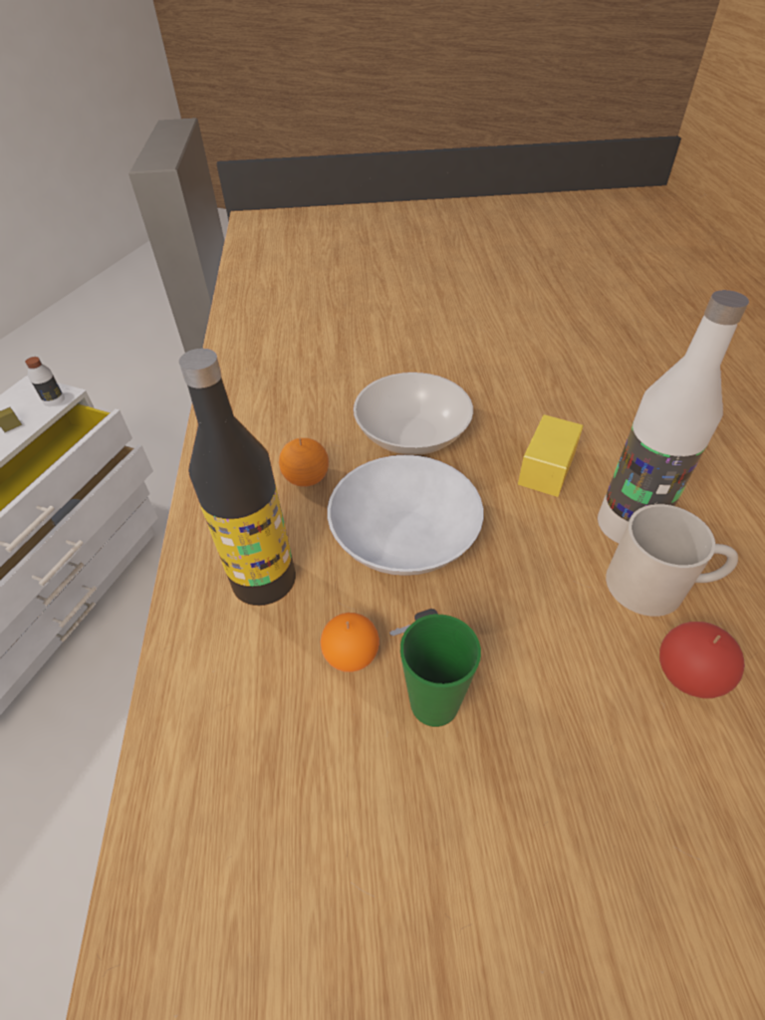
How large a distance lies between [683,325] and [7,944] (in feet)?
5.58

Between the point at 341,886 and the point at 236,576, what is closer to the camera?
the point at 341,886

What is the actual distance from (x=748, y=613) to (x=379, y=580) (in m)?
0.41

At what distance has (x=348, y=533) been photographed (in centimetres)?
70.5

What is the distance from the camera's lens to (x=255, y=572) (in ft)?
2.02

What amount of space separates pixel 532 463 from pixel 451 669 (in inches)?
11.95

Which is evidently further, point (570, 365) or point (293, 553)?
point (570, 365)

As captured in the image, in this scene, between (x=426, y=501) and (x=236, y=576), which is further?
(x=426, y=501)

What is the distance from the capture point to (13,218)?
2453mm

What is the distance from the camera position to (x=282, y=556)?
0.63 meters

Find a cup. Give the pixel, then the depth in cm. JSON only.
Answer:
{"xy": [438, 662], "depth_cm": 57.0}

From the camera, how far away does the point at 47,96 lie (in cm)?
244.8

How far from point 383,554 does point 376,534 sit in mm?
33

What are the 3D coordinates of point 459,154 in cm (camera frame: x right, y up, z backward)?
(18.1, 83.4, -137.1)

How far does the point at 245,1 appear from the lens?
8.707ft

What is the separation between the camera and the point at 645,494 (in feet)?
2.11

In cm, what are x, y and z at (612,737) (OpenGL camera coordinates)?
(21.9, -21.7, -55.5)

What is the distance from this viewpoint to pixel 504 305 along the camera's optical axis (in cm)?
109.3
